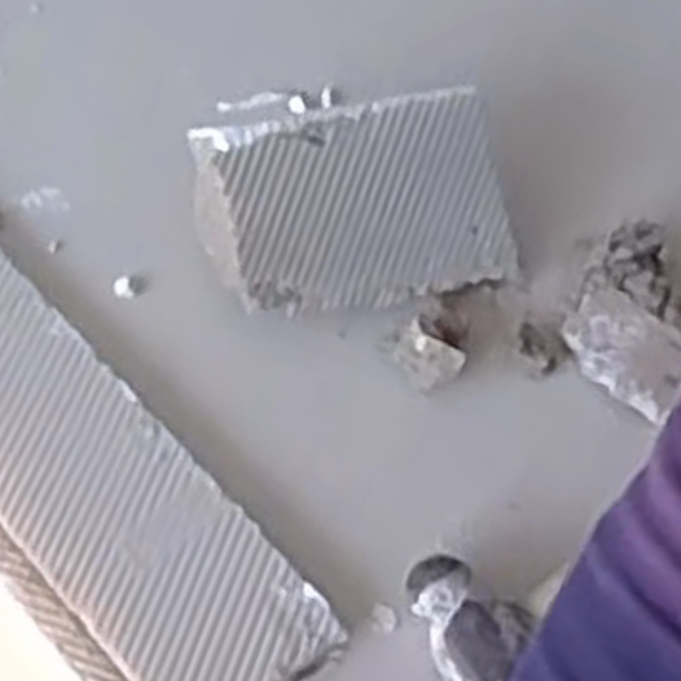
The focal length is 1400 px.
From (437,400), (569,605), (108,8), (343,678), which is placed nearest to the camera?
(569,605)

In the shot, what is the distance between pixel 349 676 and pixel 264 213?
0.193 m

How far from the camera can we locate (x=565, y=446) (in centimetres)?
60.9

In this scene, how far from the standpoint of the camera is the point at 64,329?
0.597m

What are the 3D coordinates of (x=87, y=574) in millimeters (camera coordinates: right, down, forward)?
(-99, 91, 537)

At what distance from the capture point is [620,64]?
29.16 inches

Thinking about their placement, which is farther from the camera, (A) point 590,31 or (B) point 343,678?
(A) point 590,31

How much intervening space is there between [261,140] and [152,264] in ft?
0.273

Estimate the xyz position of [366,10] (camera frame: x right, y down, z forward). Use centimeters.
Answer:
(1.2, -16.9, 73.2)

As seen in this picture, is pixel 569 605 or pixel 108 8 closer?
pixel 569 605

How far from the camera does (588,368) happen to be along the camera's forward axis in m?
0.616

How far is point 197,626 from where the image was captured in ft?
1.743

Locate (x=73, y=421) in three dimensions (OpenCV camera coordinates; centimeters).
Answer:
(-11.0, 3.3, 57.1)

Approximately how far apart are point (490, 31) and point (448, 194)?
159 millimetres

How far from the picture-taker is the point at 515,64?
28.92 inches

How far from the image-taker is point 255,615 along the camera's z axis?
0.536 metres

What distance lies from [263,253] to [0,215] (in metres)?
0.128

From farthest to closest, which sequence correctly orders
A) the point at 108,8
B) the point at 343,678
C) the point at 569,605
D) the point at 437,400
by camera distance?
1. the point at 108,8
2. the point at 437,400
3. the point at 343,678
4. the point at 569,605

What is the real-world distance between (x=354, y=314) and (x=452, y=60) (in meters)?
0.184

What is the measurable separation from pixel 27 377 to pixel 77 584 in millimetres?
94

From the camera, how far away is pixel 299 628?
53.6 cm

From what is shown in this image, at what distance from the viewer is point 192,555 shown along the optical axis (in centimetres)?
54.6

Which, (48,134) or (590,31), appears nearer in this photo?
(48,134)
